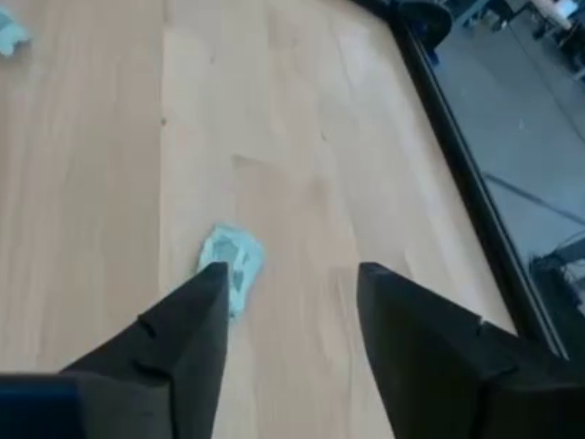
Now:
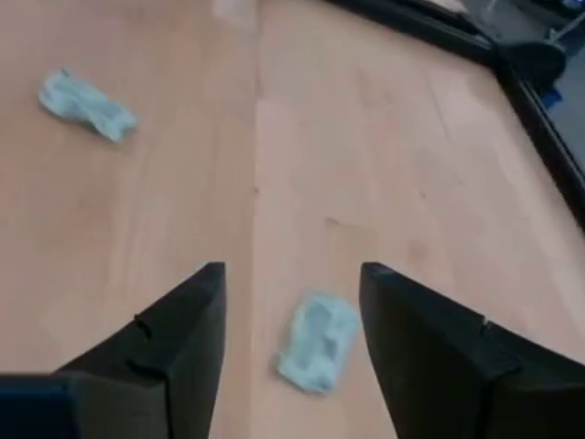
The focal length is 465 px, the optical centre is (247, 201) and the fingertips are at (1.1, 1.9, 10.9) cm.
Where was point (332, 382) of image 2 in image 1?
[239, 312]
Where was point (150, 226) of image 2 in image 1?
[50, 152]
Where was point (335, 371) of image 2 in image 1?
[240, 301]
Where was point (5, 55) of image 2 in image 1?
out of view
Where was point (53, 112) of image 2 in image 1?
out of view
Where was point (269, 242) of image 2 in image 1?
[178, 174]
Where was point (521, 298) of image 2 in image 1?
[404, 236]
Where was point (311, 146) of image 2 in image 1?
[220, 81]
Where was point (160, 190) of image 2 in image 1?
[60, 114]
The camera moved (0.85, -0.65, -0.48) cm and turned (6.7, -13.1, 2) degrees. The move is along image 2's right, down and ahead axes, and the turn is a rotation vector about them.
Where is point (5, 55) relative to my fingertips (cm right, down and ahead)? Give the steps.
Match in image 1: out of view, so can't triangulate
Depth by eye ~ 27.4 cm
Right of the camera ~ -14.4 cm
Down from the camera ~ -8.7 cm
Offset = (right, down, depth) - fingertips = (-14.4, -8.7, 27.4) - (1.1, 1.9, 10.9) = (-15.5, -10.6, 16.5) cm
Would closing now pinch that exact spot? no
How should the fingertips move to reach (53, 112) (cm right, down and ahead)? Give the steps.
Match in image 1: out of view, so can't triangulate
Depth by eye ~ 25.8 cm
Right of the camera = (x - centre x) * depth / focal length = (53 - 247) * 25.8 / 465 = -10.8 cm
Down from the camera = (y - centre y) * depth / focal length = (112 - 201) * 25.8 / 465 = -4.9 cm
Offset = (right, down, depth) - fingertips = (-10.8, -4.9, 25.8) - (1.1, 1.9, 10.9) = (-11.9, -6.8, 14.9) cm
Would closing now pinch that exact spot? no
